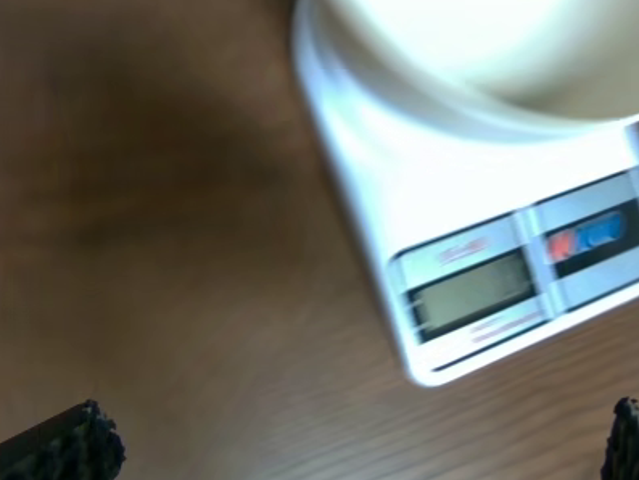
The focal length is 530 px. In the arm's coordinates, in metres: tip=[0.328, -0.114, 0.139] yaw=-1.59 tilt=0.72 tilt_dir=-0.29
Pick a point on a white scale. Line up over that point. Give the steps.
White scale: at (514, 231)
Going straight down, the gripper lands at: (289, 405)
Offset right in the image: about 0.100 m
Offset up in the image: about 0.081 m
Image right, in the arm's axes = (cos(yaw), sin(yaw)) = (cos(-1.59), sin(-1.59)) = (-0.019, -1.000)
Image up, in the arm's axes = (-sin(yaw), cos(yaw)) = (1.000, -0.019)
Move = offset right * image right + offset up * image up = 0.100 * (-0.019, -1.000) + 0.081 * (1.000, -0.019) = (0.079, -0.102) m
Goal = tip + move = (0.328, -0.114) + (0.079, -0.102) = (0.407, -0.216) m
Distance to move = sqrt(0.079^2 + (-0.102)^2) = 0.129 m
Lined up already (within 0.02 m)? 0.129 >= 0.02, so no
